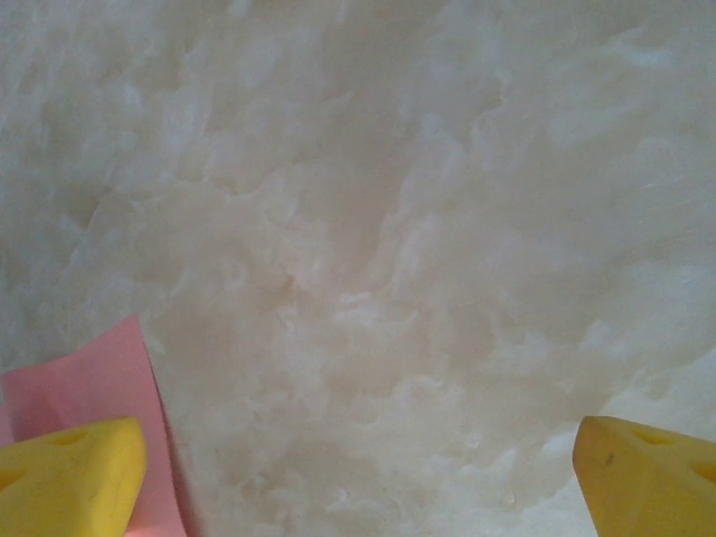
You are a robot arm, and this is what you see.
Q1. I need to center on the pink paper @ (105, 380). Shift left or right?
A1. left

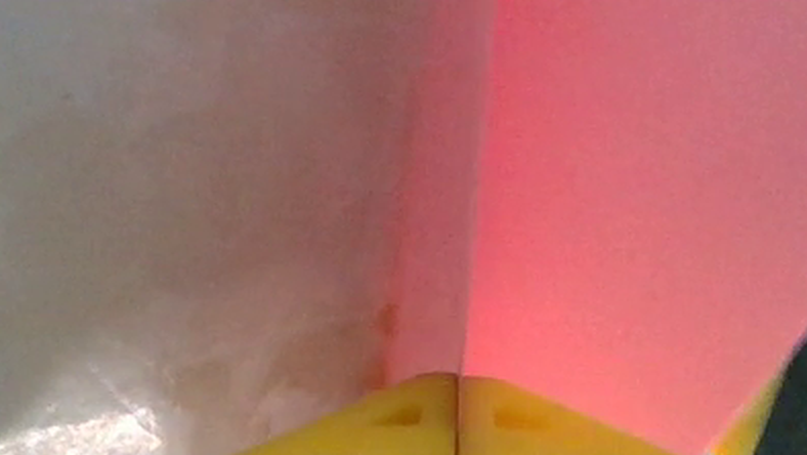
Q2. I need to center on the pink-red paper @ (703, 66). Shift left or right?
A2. right

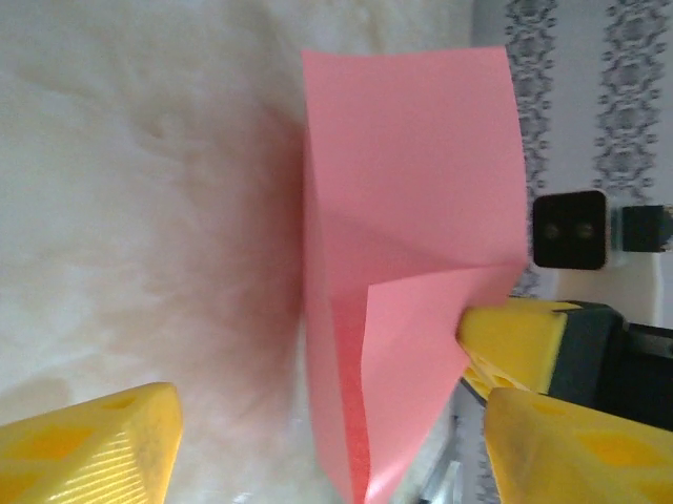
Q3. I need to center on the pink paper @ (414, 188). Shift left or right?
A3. right

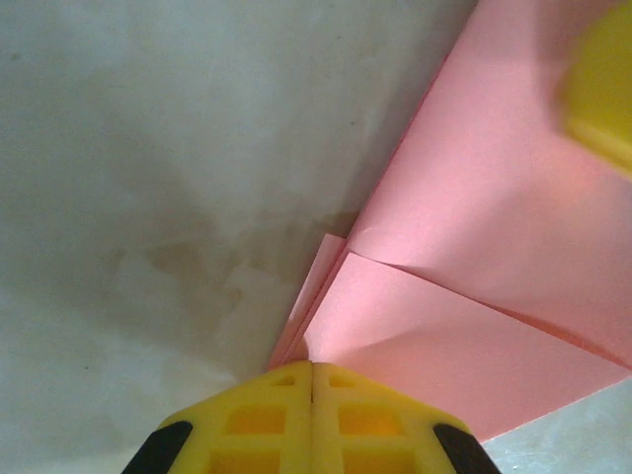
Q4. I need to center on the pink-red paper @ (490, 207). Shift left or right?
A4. right

